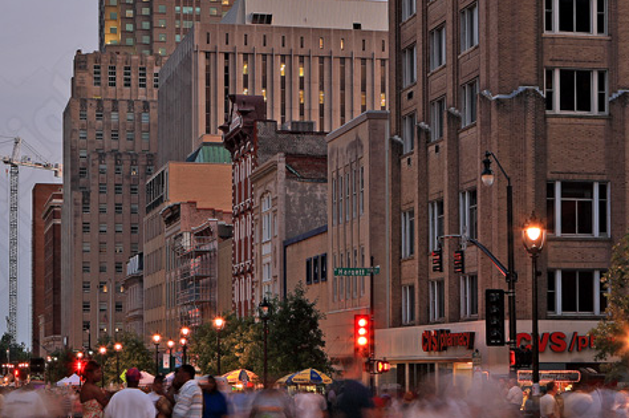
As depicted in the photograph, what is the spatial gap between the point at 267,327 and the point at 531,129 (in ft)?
70.0

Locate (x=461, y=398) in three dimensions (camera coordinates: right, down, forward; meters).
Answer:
(1.71, 2.21, 16.37)

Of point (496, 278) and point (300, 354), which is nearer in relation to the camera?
point (496, 278)

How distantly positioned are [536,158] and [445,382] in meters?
44.5

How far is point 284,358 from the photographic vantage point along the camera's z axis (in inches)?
3052

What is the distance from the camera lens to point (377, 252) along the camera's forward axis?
74.9m

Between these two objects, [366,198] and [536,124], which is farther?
[366,198]

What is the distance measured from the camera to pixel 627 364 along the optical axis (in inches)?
1853

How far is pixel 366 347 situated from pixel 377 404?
33867 millimetres

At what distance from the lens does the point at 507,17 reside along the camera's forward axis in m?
60.2

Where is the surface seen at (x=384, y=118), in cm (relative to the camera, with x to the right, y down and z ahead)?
(375, -485, 7611)

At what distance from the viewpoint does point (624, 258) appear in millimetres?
45440

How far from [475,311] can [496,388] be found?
44.4 m

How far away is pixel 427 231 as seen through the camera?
68.5m

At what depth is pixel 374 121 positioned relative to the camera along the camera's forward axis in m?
76.4

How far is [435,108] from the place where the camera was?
67.9 m

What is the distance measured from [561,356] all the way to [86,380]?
41.9 m

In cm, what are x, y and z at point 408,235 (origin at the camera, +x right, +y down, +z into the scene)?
(471, 134, 7104)

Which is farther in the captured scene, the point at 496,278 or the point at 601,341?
the point at 496,278

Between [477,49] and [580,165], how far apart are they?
22.6ft

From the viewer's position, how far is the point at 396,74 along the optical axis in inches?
2858

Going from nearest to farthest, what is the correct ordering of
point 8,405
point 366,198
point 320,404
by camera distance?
point 8,405 < point 320,404 < point 366,198

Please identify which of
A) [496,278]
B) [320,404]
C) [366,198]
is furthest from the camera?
[366,198]
